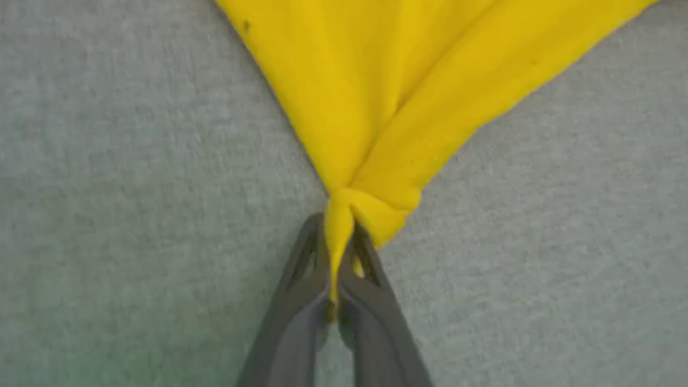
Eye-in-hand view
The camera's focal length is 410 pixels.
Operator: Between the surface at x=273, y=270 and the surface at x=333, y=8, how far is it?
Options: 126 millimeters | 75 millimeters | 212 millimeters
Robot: 75 millimeters
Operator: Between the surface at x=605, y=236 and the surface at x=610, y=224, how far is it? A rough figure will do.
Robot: 5 millimeters
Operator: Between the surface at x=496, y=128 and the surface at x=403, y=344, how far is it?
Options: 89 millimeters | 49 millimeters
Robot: 89 millimeters
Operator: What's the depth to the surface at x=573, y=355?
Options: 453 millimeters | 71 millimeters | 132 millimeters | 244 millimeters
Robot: 132 millimeters
